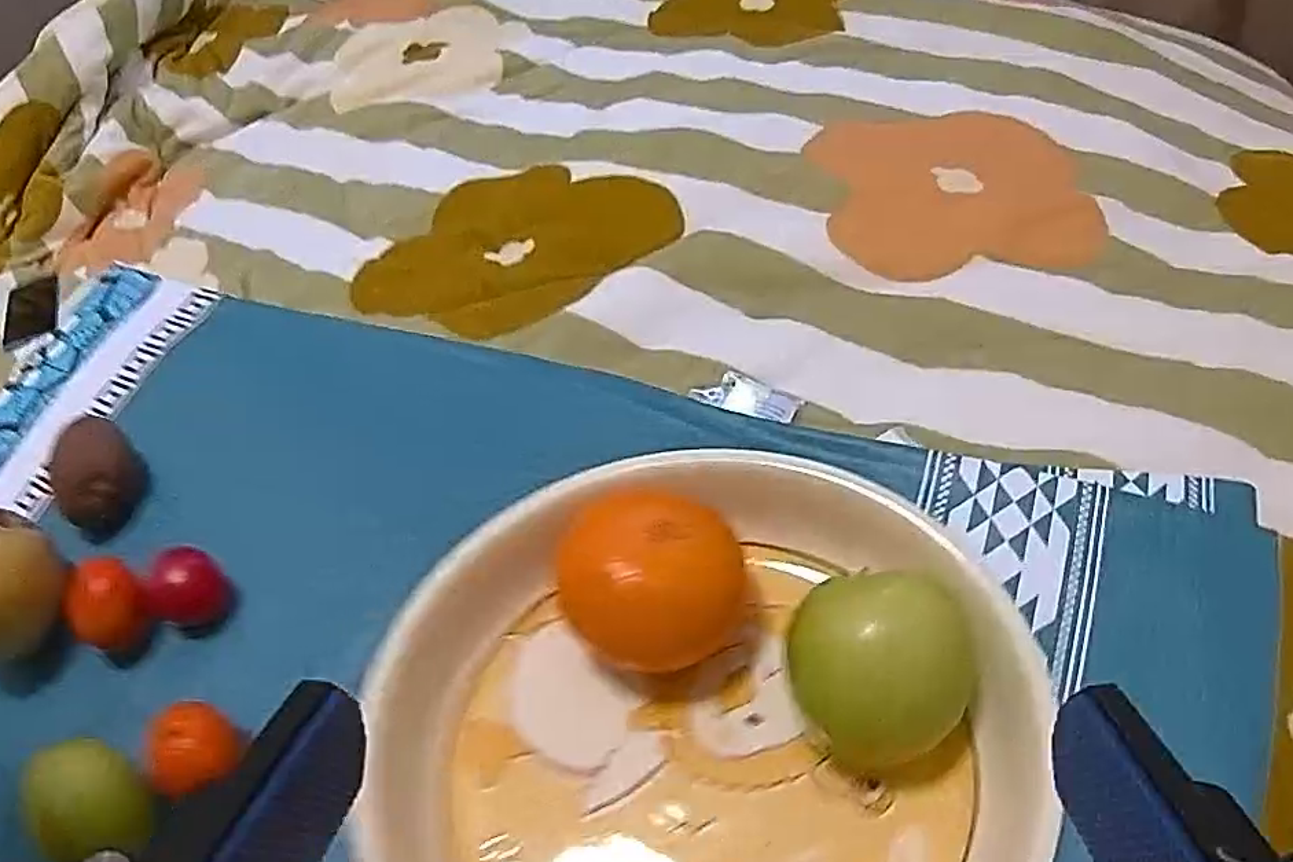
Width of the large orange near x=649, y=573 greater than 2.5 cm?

Yes

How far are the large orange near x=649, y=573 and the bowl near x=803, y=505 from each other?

6.0 cm

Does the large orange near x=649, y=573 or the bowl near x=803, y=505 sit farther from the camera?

The bowl

